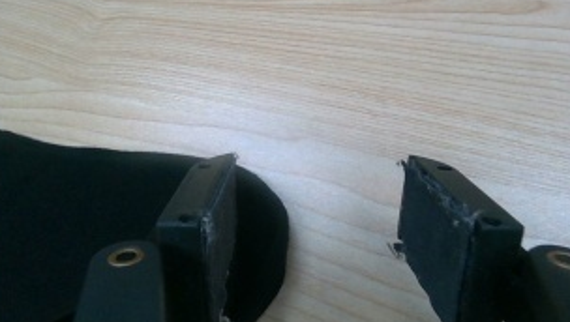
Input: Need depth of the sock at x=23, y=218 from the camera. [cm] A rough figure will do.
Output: 17cm
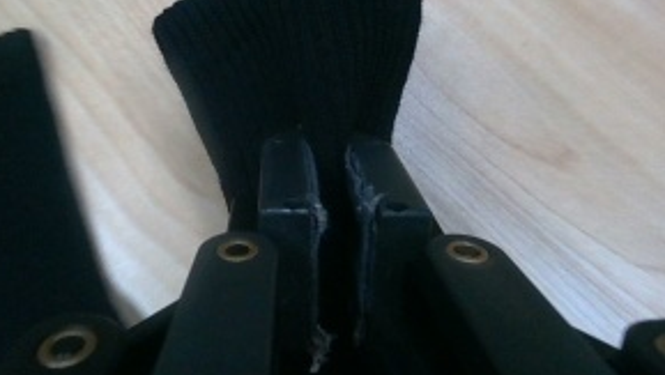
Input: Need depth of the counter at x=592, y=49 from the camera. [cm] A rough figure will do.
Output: 18cm
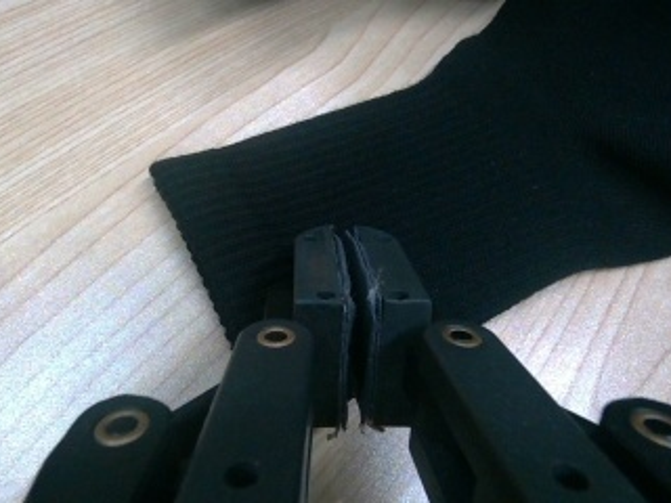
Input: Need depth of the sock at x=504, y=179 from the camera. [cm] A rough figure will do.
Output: 12cm
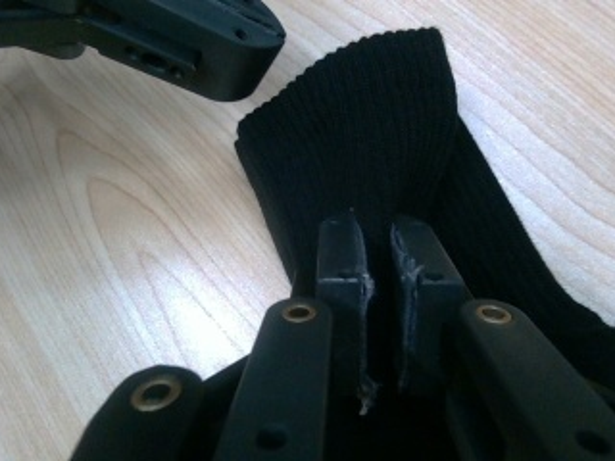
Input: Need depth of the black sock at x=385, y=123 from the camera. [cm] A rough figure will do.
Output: 11cm
